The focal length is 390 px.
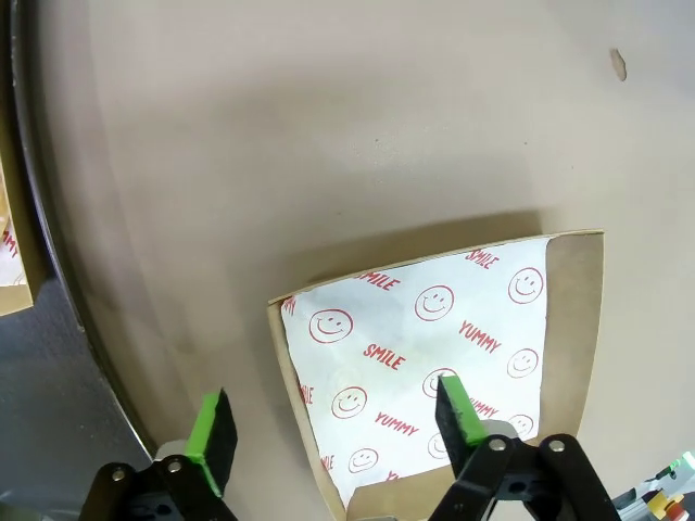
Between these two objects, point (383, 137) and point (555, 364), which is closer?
point (383, 137)

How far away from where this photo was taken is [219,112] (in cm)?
13.6

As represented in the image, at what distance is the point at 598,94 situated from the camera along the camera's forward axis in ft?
0.474

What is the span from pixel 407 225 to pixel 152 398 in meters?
0.148

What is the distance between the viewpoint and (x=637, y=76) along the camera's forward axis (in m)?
0.142

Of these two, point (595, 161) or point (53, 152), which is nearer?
point (53, 152)

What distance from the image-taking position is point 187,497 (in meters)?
0.077

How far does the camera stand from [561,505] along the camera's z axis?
0.075m

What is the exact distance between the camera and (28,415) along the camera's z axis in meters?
0.170

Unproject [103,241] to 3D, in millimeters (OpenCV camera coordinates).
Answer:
(-102, -11, 148)

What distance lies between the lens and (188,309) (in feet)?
0.527

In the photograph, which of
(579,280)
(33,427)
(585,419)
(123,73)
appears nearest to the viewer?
(123,73)

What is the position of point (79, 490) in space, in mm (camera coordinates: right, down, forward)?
(-176, 149, 192)

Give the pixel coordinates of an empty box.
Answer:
(434, 370)

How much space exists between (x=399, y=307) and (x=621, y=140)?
5.50 inches

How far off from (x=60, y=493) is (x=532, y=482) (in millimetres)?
291

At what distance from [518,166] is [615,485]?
311 mm

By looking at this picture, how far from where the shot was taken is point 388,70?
137 mm
